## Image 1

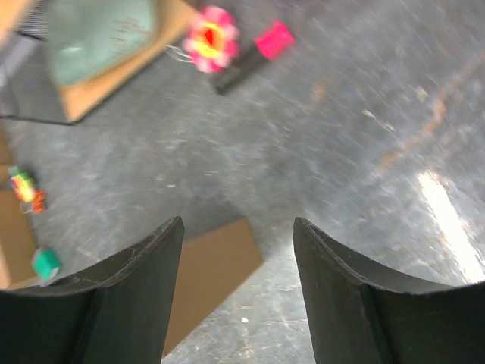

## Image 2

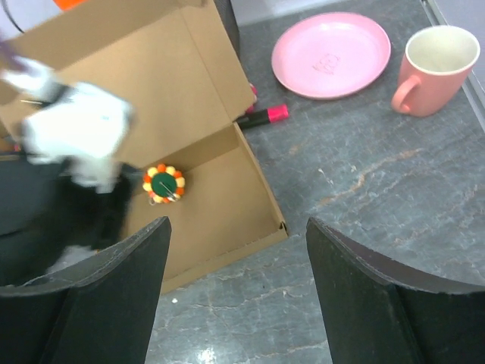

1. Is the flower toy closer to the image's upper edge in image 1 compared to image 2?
yes
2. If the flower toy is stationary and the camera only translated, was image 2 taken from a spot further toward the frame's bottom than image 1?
no
